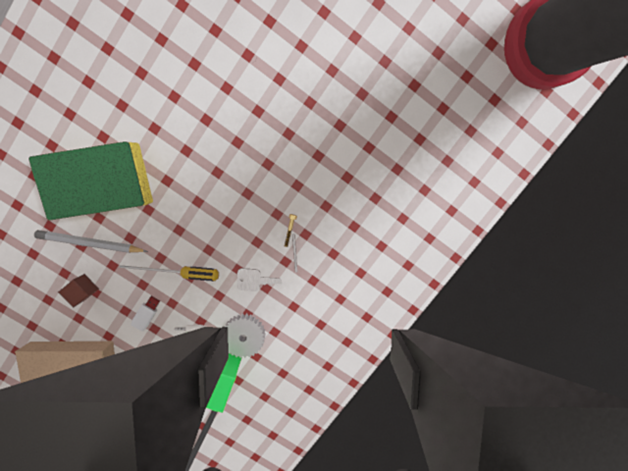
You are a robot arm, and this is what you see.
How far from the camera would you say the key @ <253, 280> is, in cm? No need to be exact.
I'd estimate 41 centimeters.
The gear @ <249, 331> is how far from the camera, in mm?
That's 417 millimeters.
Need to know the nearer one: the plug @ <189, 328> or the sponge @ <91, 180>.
Closer: the sponge
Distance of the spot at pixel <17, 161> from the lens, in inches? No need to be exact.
It's 15 inches away.
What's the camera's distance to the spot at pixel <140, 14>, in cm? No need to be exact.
I'd estimate 36 centimeters.
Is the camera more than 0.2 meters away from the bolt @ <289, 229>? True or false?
True
